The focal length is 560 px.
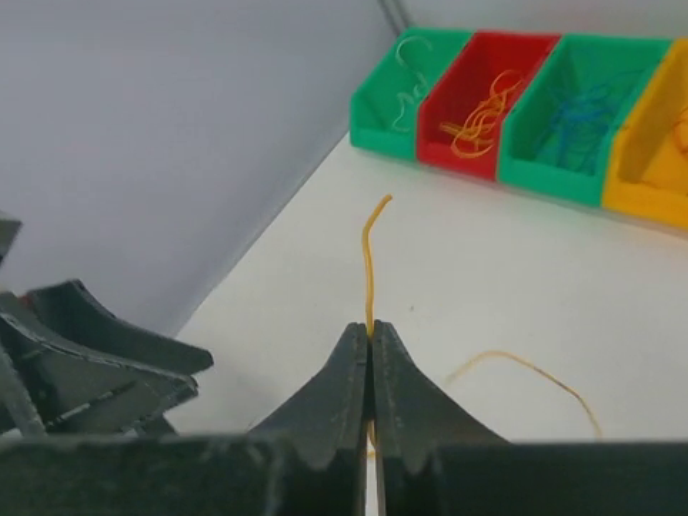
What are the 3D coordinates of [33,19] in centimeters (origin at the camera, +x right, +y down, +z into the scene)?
(-32.7, -25.2, 60.6)

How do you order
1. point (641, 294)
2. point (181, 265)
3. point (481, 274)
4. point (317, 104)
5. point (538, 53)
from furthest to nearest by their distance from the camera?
point (317, 104) → point (181, 265) → point (538, 53) → point (481, 274) → point (641, 294)

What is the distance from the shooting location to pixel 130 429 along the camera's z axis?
32.5 centimetres

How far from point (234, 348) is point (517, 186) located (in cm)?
39.0

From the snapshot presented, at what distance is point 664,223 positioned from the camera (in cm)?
51.4

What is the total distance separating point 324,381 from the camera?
4.01 inches

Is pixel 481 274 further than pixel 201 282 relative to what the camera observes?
No

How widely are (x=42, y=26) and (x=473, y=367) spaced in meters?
0.576

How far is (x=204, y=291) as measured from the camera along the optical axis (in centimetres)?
83.6

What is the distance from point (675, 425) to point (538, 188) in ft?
0.865

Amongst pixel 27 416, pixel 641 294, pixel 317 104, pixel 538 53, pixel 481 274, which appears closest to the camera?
pixel 27 416

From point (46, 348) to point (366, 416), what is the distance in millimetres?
285

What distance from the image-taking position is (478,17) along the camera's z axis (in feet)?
2.611

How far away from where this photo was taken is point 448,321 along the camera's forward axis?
57.2 cm

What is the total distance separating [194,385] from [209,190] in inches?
20.32

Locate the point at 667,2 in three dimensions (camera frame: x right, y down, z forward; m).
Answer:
(0.352, -0.280, 0.587)

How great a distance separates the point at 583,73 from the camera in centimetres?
62.3

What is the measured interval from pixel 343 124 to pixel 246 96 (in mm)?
186

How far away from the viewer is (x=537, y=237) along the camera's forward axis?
57.7 centimetres

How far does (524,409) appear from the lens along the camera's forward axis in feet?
1.580

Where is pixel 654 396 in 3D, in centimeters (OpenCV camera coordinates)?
(25.3, 11.3, 43.5)

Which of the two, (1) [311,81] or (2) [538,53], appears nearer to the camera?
(2) [538,53]

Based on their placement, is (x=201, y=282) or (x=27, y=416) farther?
(x=201, y=282)
